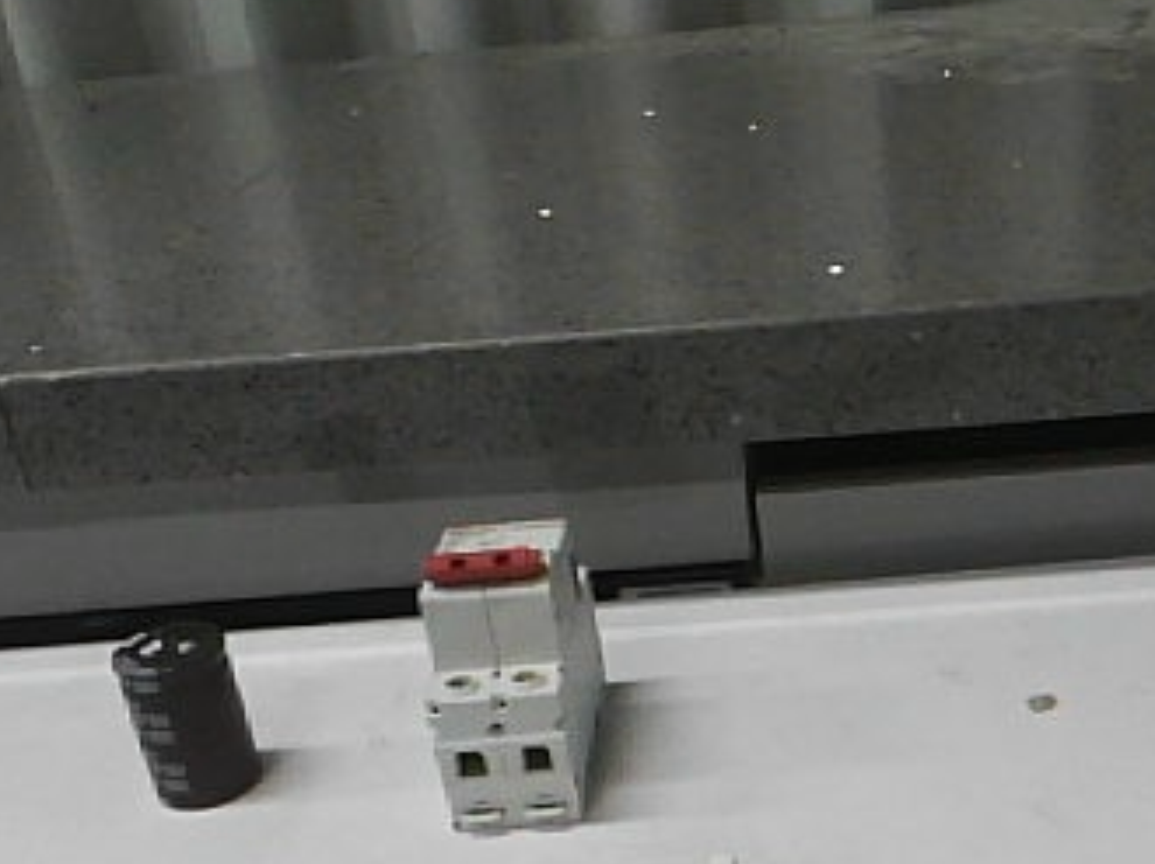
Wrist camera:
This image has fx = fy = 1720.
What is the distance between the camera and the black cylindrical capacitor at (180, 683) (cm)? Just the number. 47.8
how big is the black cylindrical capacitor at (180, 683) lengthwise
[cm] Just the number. 5.2
